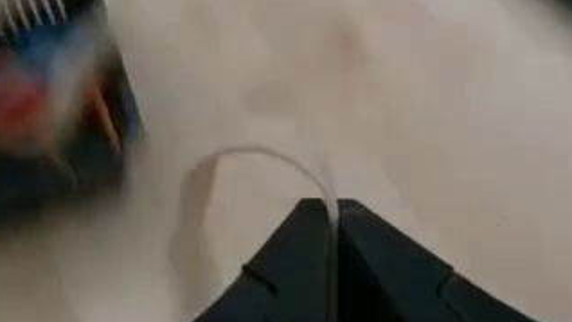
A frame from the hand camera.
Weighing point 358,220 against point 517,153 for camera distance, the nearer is point 358,220.
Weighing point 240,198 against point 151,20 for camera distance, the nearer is point 240,198.
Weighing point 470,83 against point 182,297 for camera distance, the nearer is point 182,297.
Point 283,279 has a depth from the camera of 0.07 m.
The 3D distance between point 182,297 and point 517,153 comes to 0.17 m.
